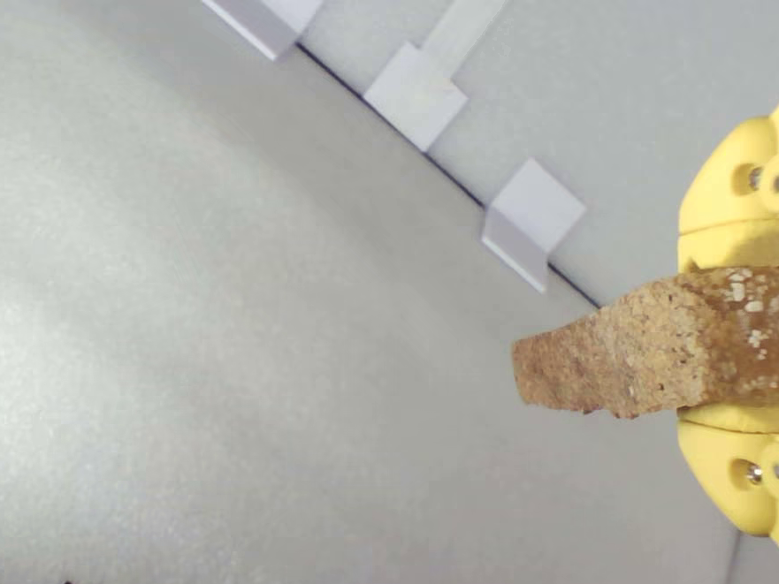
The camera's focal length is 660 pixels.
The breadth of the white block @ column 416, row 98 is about 7cm.
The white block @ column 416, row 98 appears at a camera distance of 59cm.
